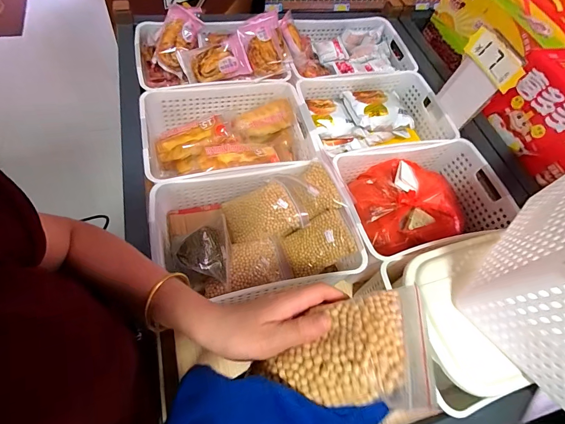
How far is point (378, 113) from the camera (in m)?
0.788
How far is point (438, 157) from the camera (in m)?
0.663
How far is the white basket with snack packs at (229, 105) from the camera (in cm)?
74.1
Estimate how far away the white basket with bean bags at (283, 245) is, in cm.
64.0
